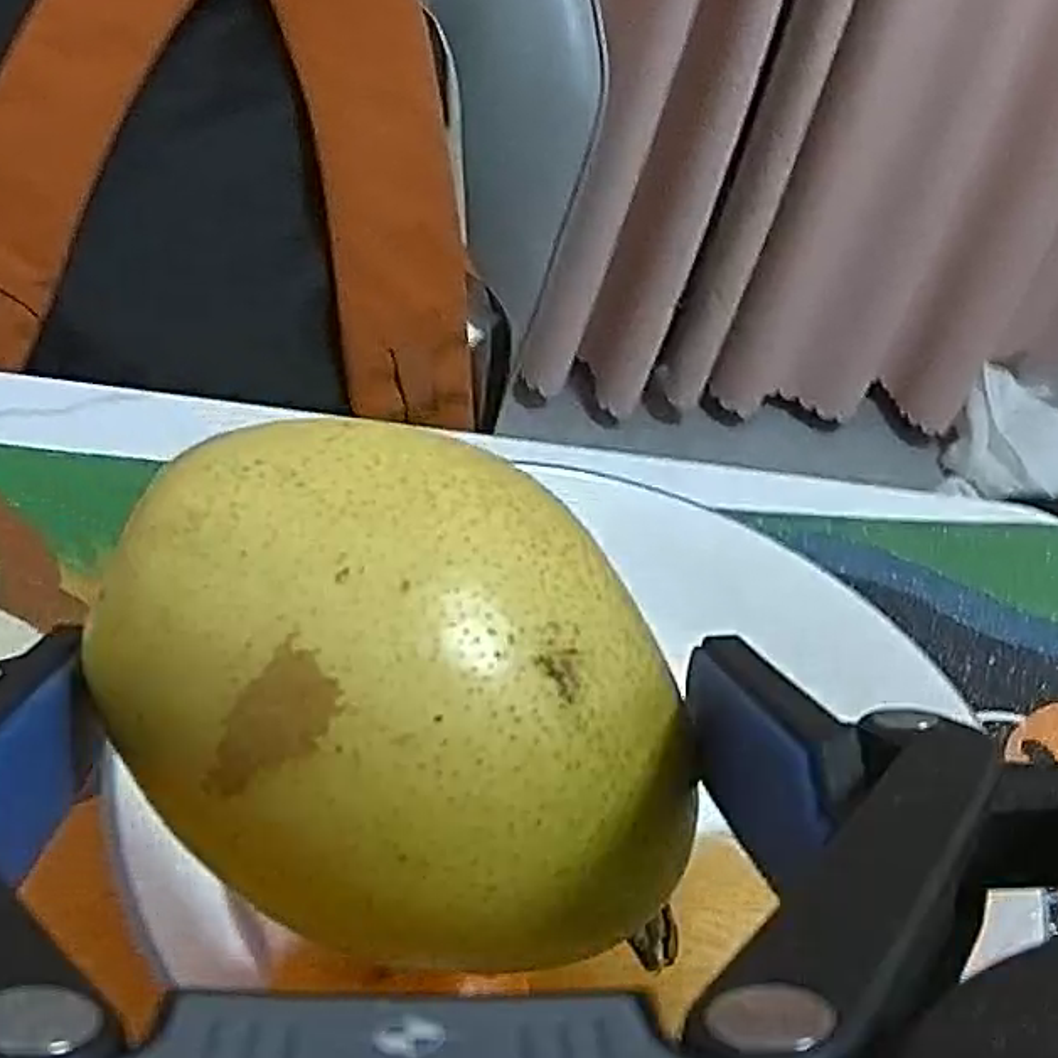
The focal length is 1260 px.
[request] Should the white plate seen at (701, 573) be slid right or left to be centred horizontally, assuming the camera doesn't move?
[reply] left
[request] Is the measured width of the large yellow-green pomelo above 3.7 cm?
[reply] yes
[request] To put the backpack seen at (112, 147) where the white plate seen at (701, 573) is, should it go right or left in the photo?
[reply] right
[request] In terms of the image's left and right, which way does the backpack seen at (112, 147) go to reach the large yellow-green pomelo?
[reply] right
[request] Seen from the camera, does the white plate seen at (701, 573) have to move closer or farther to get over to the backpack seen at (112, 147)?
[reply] farther
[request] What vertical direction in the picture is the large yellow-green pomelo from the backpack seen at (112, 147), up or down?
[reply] down
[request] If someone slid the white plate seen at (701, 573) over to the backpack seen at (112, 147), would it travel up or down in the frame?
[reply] up
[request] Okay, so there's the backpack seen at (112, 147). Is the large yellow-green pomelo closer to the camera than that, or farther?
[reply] closer
